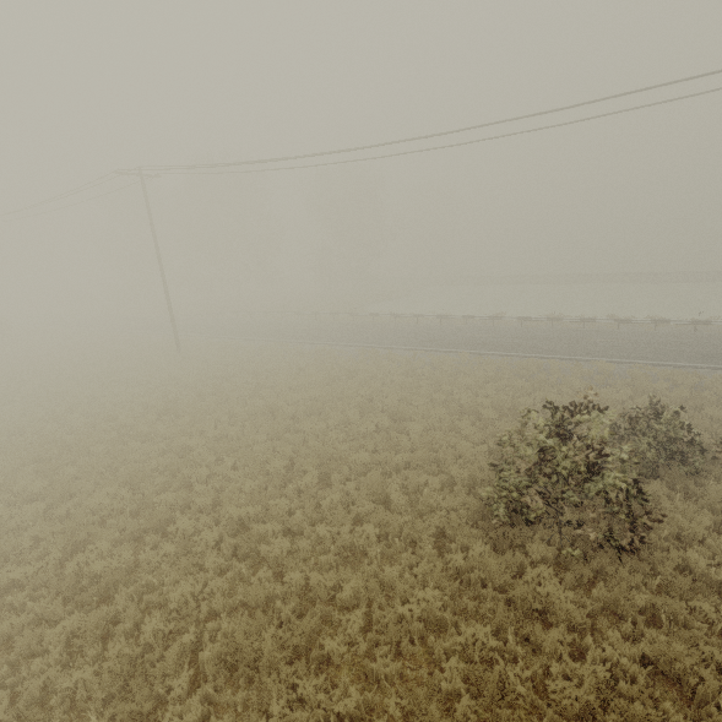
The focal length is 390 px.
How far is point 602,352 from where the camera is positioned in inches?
837

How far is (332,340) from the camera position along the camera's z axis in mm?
28410

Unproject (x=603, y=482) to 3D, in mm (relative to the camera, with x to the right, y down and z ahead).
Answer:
(4777, 2384, 7738)

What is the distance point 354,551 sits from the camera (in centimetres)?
929

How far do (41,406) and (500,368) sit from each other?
886 inches

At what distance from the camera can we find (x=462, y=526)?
9.22 m

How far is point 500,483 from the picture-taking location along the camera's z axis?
862cm

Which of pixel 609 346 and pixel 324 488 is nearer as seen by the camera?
pixel 324 488

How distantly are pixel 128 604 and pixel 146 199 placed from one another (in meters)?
24.7

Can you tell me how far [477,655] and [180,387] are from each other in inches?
738

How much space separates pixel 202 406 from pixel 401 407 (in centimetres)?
870

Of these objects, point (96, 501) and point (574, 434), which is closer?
point (574, 434)

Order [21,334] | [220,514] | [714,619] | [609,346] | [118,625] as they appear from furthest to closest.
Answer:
1. [21,334]
2. [609,346]
3. [220,514]
4. [118,625]
5. [714,619]

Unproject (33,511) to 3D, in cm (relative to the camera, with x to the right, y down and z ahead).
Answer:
(-920, 423, 1109)

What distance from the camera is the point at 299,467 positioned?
1250cm

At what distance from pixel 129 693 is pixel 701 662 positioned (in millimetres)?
8954

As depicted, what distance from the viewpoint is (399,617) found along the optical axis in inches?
290

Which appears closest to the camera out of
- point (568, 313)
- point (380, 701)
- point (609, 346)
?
point (380, 701)

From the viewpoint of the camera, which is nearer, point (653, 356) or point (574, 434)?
point (574, 434)
